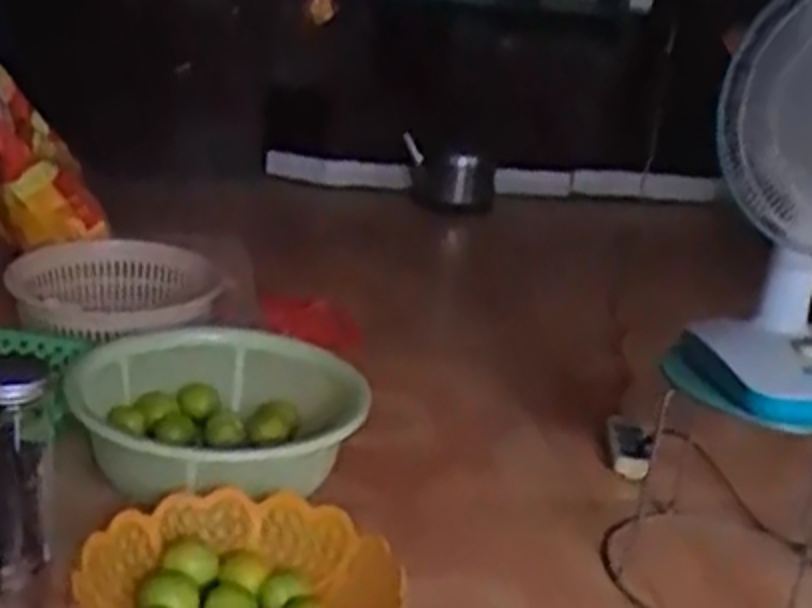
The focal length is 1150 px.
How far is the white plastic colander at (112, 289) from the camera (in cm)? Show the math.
Edge pixels: (12, 294), (223, 282)
Physical size ≈ 21.3 cm
Size in pixels = √((223 - 12)² + (294 - 282)²) = 211 px
Distance from the camera = focal length × physical size / size in pixels = 1150 × 21.3 / 211 = 116.1 cm
